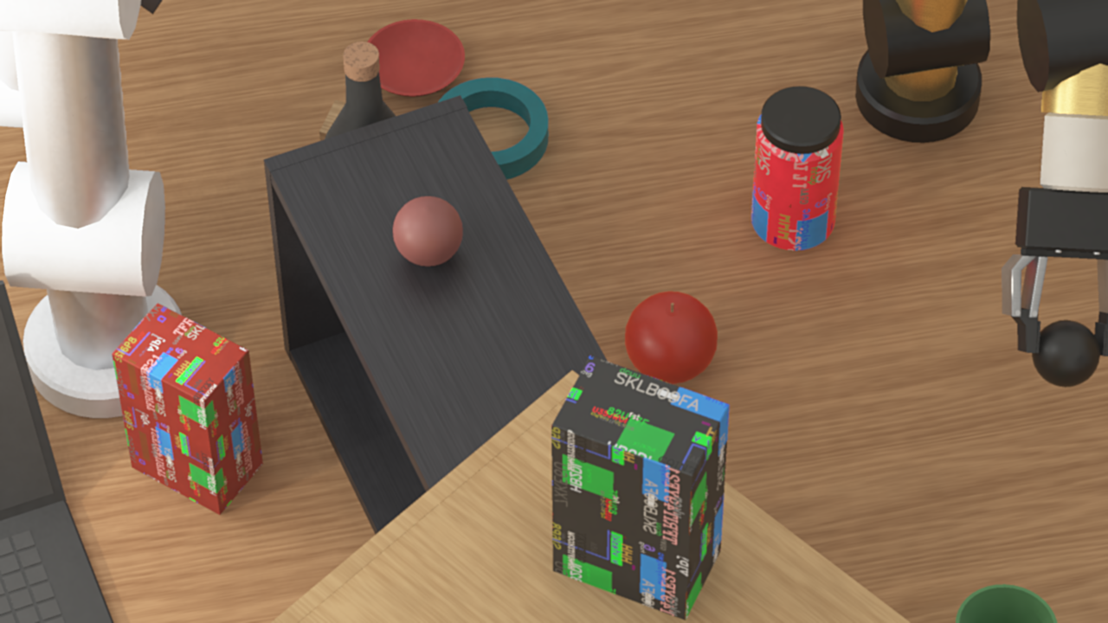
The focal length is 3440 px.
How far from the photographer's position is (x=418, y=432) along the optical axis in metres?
2.704

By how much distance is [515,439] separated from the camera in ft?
7.854

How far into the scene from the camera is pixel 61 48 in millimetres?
2758

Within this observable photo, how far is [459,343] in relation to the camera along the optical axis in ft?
9.048

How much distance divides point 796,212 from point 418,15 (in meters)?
0.465

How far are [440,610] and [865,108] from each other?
107.1 cm

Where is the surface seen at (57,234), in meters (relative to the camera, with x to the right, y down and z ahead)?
(-0.417, -0.065, 2.885)

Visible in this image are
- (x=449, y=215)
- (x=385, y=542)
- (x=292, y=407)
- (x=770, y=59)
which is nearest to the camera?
(x=385, y=542)

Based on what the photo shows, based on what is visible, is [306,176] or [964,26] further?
[964,26]

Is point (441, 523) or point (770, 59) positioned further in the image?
point (770, 59)

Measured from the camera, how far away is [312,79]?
3.283 metres

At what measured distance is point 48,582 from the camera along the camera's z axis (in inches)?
114.78

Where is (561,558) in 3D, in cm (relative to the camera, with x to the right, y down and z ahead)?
(0.5, 16.6, 230.9)

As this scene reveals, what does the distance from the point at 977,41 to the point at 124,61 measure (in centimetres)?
81.4

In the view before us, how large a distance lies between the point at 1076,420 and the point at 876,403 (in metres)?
0.176

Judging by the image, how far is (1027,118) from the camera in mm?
3247

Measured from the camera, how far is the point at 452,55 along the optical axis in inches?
129.37
